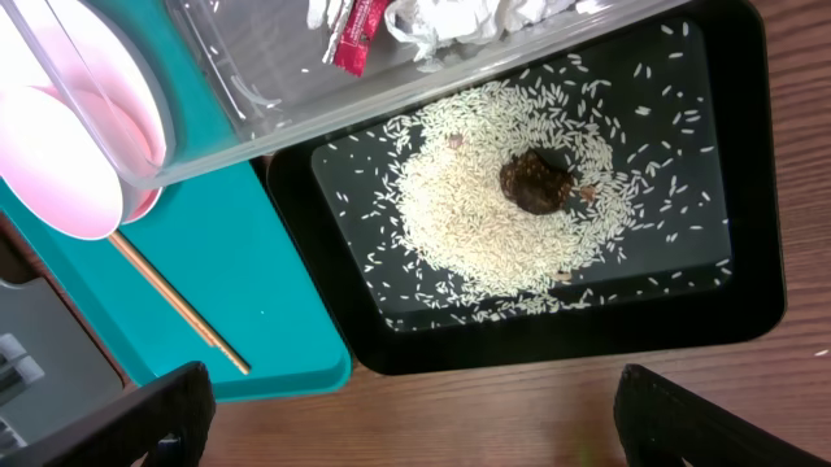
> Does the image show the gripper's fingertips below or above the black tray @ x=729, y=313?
below
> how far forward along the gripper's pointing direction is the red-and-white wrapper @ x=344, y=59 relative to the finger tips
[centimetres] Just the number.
17.2
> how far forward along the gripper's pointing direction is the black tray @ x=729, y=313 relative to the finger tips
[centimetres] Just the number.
13.9
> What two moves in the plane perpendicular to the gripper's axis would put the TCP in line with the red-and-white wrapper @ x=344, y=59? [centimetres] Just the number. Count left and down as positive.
3.7, -6.2
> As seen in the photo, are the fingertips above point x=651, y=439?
yes
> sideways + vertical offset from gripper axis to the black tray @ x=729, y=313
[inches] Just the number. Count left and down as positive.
-7.5, 3.1
